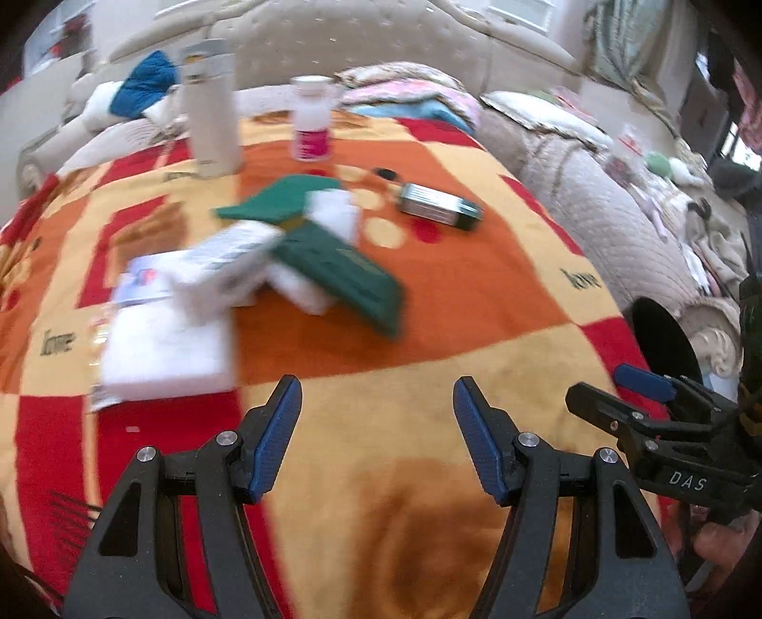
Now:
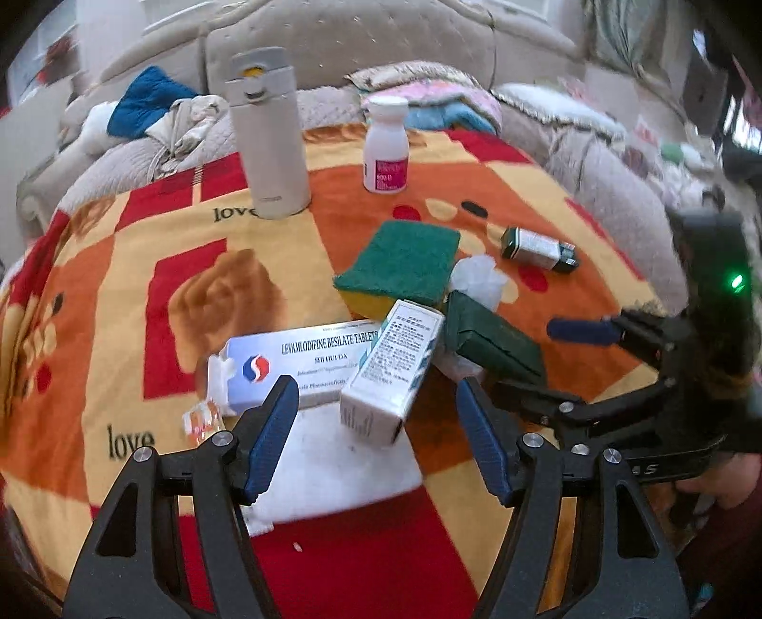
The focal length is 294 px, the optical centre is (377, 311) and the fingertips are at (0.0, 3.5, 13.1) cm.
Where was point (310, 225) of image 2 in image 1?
[231, 183]
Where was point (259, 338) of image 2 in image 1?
[155, 256]
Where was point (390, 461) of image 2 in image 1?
[200, 344]
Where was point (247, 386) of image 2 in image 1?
[136, 290]
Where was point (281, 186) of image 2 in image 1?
[214, 151]
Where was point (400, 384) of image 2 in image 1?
[200, 265]
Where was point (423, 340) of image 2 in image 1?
[241, 241]
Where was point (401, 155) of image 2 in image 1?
[320, 126]
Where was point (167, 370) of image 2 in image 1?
[97, 287]
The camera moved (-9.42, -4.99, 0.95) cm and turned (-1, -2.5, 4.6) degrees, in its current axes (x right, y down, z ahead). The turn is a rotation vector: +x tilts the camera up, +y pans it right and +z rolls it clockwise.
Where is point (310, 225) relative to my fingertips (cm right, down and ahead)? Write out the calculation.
In image 1: (231, 183)
Lens distortion: too large to triangulate
Depth by eye: about 26.7 cm
Right of the camera: about -6.3 cm
Down from the camera: about -8.1 cm
Offset = (right, down, depth) - fingertips = (-6.3, -8.1, 26.7) - (0.0, 3.5, 13.1) = (-6.3, -11.6, 13.6) cm
Between the fingers? no
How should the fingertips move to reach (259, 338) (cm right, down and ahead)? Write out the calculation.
In image 1: (155, 256)
Lens distortion: too large to triangulate
Depth by eye: about 17.7 cm
Right of the camera: about -7.5 cm
Down from the camera: about 1.7 cm
Offset = (right, down, depth) - fingertips = (-7.5, 1.7, 17.7) - (0.0, 3.5, 13.1) = (-7.5, -1.8, 4.6) cm
Between the fingers? no
